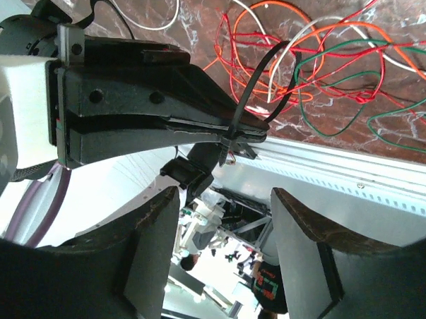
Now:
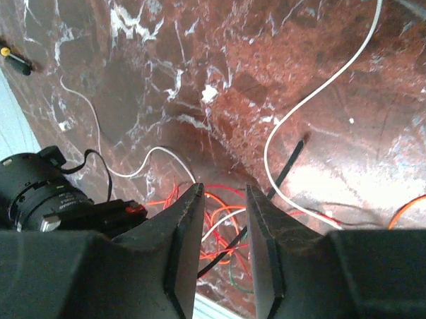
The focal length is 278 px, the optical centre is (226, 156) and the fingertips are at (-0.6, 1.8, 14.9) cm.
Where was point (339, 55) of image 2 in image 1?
out of view
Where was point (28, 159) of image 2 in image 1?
[20, 21]
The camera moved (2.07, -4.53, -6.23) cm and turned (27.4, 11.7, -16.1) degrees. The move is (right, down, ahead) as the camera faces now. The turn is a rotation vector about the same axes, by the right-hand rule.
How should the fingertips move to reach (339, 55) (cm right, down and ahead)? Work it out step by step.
Match in image 1: out of view, so can't triangulate
Estimated depth ≈ 17.3 cm
Right of the camera = (x − centre x) × depth ÷ focal length = (339 − 226) × 17.3 ÷ 278 = 7.0 cm
Down from the camera = (y − centre y) × depth ÷ focal length = (55 − 156) × 17.3 ÷ 278 = -6.3 cm
From the fingertips = (right, down, depth) − fingertips = (7.0, -6.3, 17.3) − (-0.6, 1.8, 14.9) = (7.6, -8.1, 2.4) cm
Would closing now pinch that exact spot? no
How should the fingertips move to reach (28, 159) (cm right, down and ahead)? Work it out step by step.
Match in image 1: (20, 21)
Lens distortion: small
Corrected for the turn = (20, 21) rotated by (-27.4, -11.7, 16.1) degrees = (-9, 95)
Disparity in y = 95 − 159 = -64 px
Pixels from centre = 95 − 156 = -61 px
Depth = (focal length × move down − pixels from centre × move ahead) ÷ disparity = (278 × (-4.53) − (-61) × (-6.23)) ÷ (-64) = (-1259.34 − 380.03) ÷ (-64) = -1639.37 ÷ (-64) = 25.6 cm
Right of the camera ≈ -18.5 cm
Down from the camera ≈ 0.4 cm
From the fingertips = (right, down, depth) − fingertips = (-18.5, 0.4, 25.6) − (-0.6, 1.8, 14.9) = (-17.9, -1.4, 10.7) cm
Would closing now pinch that exact spot? no
